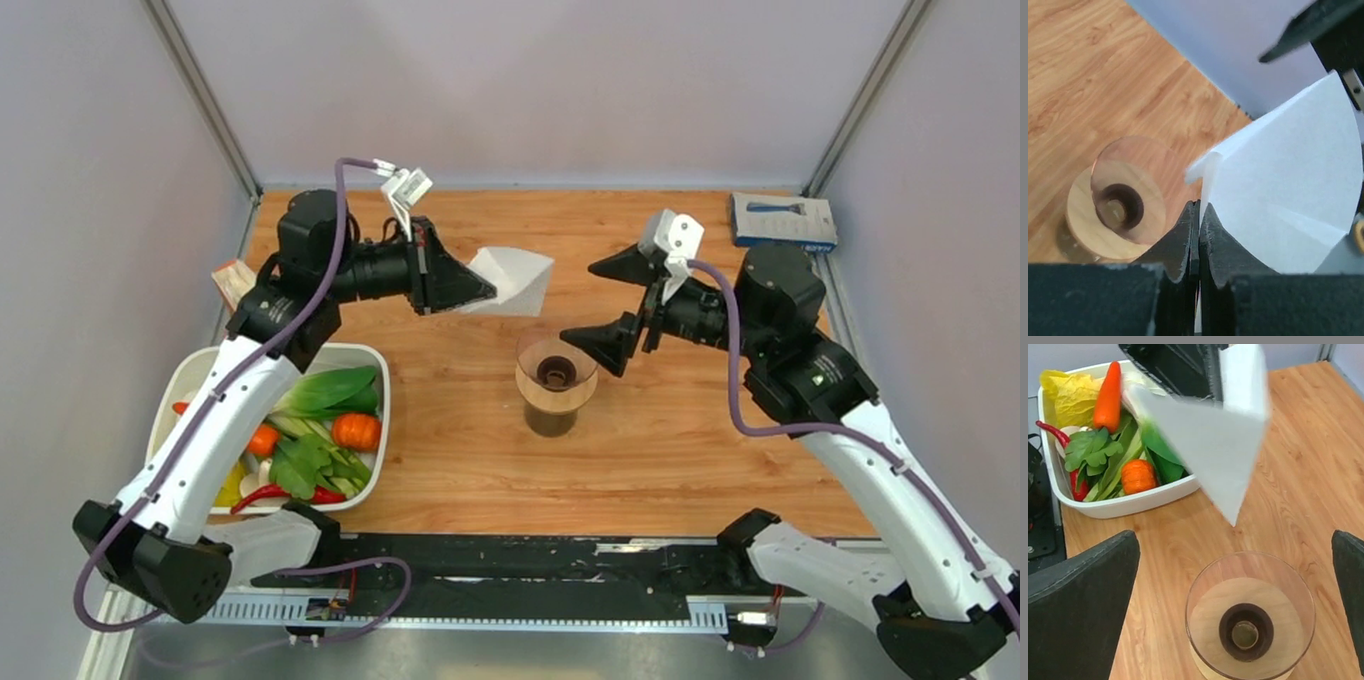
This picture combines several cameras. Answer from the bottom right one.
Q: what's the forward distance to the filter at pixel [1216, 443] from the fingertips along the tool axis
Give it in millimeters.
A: 39 millimeters
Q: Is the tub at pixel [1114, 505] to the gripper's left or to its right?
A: left
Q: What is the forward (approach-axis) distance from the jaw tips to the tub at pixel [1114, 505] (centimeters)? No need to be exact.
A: 24 centimeters
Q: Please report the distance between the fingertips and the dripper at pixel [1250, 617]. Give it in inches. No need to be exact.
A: 10 inches
